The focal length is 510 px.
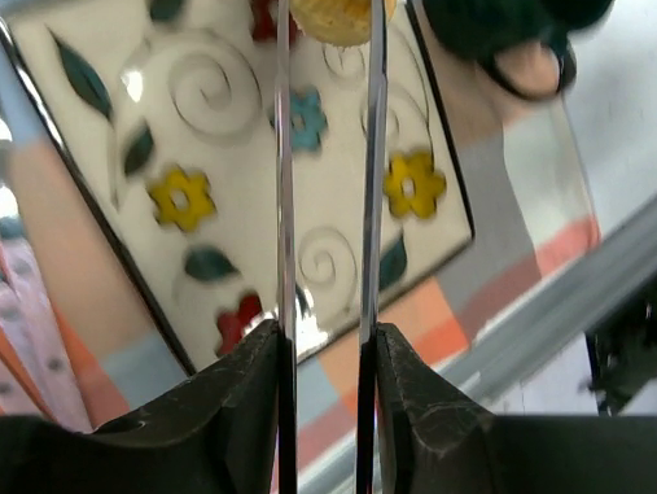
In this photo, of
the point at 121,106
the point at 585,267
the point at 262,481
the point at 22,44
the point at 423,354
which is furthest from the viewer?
the point at 585,267

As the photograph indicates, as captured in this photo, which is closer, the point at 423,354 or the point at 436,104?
the point at 436,104

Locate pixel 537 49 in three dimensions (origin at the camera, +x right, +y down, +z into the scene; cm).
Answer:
(15.9, -15.0, 38.8)

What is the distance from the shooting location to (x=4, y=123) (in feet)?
0.742

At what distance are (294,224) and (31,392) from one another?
0.506 feet

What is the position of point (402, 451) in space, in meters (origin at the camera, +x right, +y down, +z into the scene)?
(0.010, 0.028, 0.068)

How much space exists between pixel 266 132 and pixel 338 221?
6.7 centimetres

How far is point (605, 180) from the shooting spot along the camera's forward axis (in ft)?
1.504

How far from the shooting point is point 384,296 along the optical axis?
0.320 m

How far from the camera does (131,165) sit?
246mm

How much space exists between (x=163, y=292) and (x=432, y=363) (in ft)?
0.651

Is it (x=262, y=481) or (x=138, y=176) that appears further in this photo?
(x=138, y=176)

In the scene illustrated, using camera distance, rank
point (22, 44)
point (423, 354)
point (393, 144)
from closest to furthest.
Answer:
point (22, 44) < point (393, 144) < point (423, 354)

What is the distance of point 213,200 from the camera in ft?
0.886

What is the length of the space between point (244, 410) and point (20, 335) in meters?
0.188

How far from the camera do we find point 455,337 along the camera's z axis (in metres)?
0.364

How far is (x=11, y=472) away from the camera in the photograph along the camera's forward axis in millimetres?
35

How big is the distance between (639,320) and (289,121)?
16.34 inches

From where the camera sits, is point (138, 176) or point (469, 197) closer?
point (138, 176)

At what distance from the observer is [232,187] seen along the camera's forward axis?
275 millimetres

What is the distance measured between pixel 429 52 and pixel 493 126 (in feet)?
0.246

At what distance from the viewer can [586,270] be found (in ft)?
1.504

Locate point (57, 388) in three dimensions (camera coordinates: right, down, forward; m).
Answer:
(-0.126, 0.066, 0.236)
